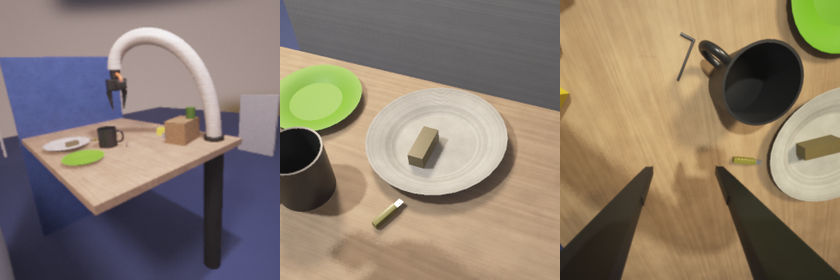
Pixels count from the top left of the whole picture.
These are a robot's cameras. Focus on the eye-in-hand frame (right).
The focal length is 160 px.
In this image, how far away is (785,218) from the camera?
1.238 ft

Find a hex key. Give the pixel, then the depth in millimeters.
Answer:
(687,54), 231 millimeters

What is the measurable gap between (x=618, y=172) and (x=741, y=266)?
397 millimetres

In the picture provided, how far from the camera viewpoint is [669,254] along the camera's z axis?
0.38 m

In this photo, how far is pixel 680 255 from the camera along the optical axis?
0.39 meters

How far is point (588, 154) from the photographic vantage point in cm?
26.8

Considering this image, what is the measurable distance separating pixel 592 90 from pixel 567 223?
0.30 m

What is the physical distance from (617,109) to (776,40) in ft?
0.76

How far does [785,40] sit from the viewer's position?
246 mm

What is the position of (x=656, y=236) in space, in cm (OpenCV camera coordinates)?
(-10.0, 22.2, 35.6)

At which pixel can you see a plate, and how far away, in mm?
(833, 170), 338 mm

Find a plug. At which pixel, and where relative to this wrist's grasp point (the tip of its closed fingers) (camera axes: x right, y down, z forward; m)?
[746, 160], offset (0.095, 0.014, 0.173)

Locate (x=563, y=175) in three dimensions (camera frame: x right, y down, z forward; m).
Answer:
(-0.259, 0.067, 0.276)

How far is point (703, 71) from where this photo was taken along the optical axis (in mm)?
245

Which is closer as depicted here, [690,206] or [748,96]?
[748,96]

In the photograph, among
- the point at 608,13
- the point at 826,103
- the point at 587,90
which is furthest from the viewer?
the point at 826,103

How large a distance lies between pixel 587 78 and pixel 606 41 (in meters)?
0.06

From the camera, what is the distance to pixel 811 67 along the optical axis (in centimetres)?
26.5

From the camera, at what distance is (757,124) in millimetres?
194

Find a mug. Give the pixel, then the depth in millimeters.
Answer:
[755,80], 256 millimeters
